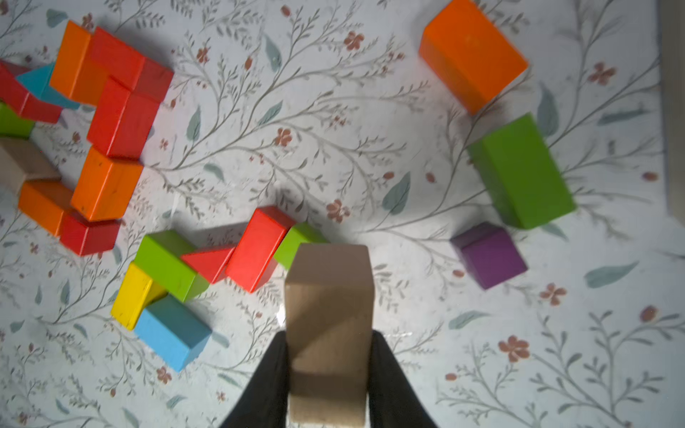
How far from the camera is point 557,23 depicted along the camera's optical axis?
0.528 ft

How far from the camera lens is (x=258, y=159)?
215mm

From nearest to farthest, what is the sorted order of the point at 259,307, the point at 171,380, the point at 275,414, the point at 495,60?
the point at 275,414 → the point at 495,60 → the point at 259,307 → the point at 171,380

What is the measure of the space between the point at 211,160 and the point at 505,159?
0.235 metres

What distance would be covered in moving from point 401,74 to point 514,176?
0.342 feet

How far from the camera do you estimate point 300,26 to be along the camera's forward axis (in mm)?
199

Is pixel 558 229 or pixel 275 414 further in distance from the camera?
pixel 558 229

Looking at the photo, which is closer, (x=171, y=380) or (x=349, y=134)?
(x=349, y=134)

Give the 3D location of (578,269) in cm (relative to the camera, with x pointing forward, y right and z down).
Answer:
(16.7, 17.2, 3.9)

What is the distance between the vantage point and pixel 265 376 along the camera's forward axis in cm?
7.1

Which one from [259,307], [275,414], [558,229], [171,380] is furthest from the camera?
[171,380]

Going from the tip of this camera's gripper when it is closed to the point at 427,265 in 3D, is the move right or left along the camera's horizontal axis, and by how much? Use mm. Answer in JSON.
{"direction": "right", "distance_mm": 75}

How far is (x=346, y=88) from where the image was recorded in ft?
0.637

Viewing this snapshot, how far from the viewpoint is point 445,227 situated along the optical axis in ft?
0.604

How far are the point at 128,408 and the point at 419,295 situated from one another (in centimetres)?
33.9

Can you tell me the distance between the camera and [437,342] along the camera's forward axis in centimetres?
19.1

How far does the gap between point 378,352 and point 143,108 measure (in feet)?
0.897

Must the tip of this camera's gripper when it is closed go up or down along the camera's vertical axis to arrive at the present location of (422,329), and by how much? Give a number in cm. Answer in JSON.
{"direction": "down", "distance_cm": 3.9}

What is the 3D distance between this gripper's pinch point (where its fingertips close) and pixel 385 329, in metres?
0.121

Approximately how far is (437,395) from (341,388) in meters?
0.159

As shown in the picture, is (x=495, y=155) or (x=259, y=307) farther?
(x=259, y=307)

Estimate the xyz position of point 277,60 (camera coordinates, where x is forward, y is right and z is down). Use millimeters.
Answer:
(206, -46, -119)

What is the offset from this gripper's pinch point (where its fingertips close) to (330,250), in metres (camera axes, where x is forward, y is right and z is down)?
(0.002, -0.001, -0.035)

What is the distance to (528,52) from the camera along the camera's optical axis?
6.53 inches

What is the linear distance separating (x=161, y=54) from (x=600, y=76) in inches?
13.98

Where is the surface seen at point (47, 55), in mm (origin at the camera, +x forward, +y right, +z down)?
(265, -315, -159)

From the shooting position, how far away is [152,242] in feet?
0.694
